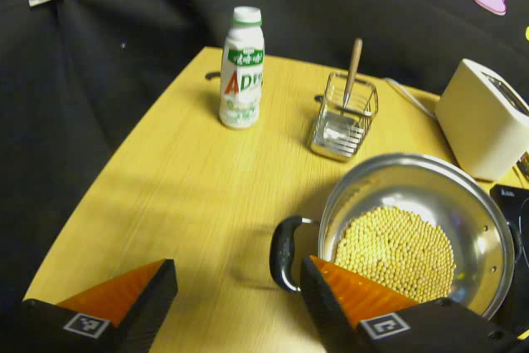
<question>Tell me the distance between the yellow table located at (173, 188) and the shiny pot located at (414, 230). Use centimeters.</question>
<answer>About 31.7 centimeters apart.</answer>
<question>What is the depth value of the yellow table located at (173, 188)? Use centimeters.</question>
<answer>The depth is 32.2 centimeters.</answer>
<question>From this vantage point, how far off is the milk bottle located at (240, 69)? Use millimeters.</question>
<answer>335 millimeters.</answer>
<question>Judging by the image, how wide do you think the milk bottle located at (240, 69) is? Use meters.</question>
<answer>It's about 0.054 meters across.</answer>
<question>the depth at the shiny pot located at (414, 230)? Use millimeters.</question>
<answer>Around 281 millimeters.</answer>
